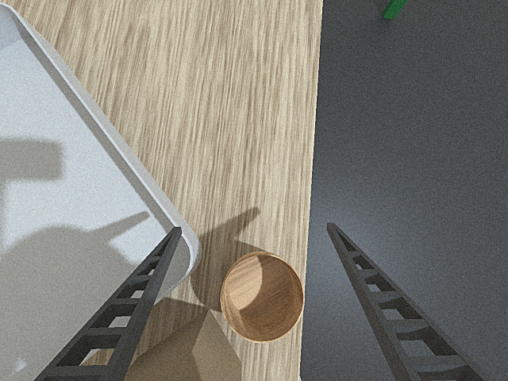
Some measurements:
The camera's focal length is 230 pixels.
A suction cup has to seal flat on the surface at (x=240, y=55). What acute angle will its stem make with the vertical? 0°.
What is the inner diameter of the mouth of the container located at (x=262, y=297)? 5.6 centimeters.
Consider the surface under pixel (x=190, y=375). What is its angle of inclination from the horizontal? 90°.
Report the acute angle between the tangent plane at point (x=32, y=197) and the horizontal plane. 0°.
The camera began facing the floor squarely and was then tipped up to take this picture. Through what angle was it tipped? 9°.
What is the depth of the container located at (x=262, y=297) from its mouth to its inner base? 3.3 centimeters.
